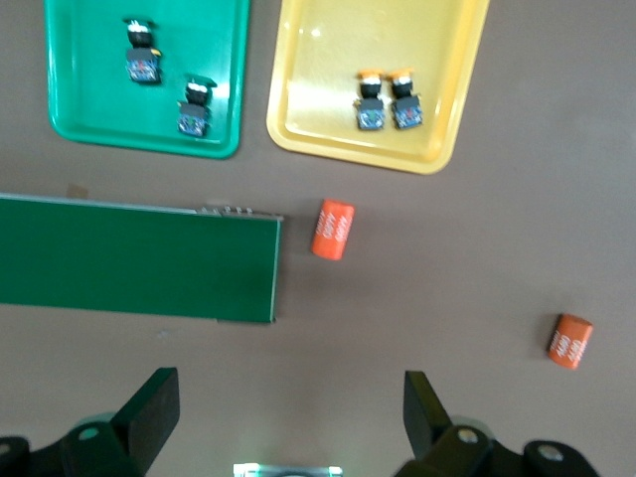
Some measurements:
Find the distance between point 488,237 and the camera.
0.611m.
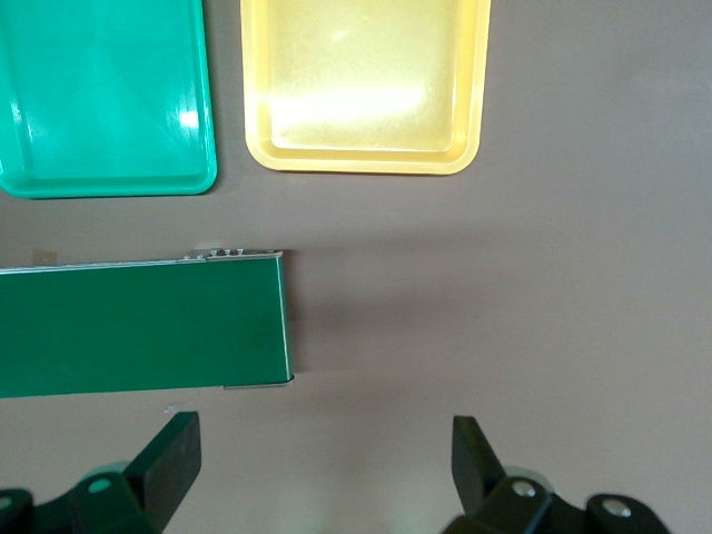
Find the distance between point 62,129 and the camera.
0.497m.
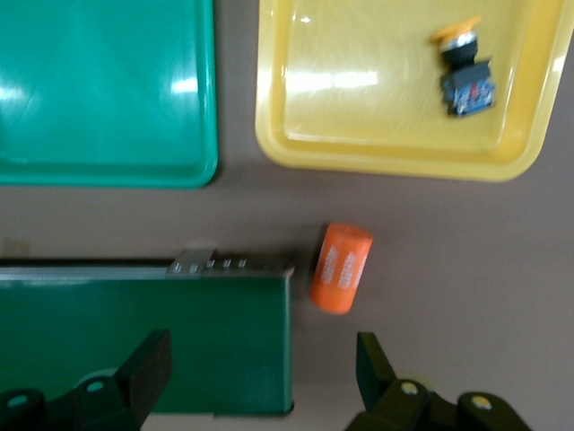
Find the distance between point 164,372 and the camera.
0.146m.
